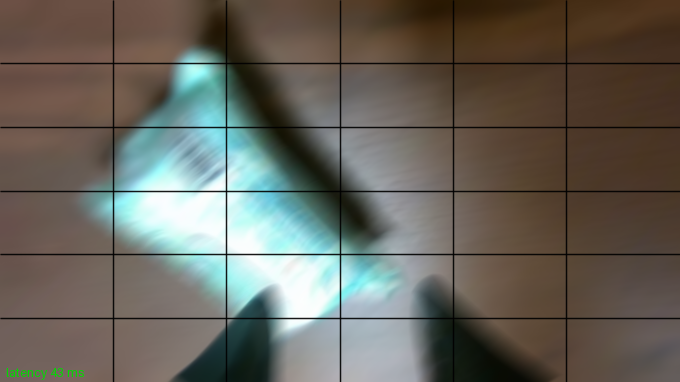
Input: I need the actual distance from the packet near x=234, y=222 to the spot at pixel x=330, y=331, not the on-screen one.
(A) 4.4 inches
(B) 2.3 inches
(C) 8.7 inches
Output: A
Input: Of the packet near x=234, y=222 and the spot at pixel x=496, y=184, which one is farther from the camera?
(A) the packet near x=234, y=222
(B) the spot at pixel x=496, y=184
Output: B
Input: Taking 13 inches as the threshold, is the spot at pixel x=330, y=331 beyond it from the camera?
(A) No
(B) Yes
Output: A
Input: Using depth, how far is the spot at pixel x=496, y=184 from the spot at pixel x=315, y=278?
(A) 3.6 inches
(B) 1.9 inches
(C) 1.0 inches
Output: A
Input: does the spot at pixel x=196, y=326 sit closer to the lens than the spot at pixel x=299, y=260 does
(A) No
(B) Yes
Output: A
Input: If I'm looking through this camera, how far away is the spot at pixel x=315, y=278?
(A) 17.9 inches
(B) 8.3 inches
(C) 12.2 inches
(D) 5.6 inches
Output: D
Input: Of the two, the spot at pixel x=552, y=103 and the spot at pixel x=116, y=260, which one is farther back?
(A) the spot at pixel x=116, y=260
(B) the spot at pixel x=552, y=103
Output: A
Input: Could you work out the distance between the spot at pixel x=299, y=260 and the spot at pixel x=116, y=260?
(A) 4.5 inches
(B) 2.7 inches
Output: A
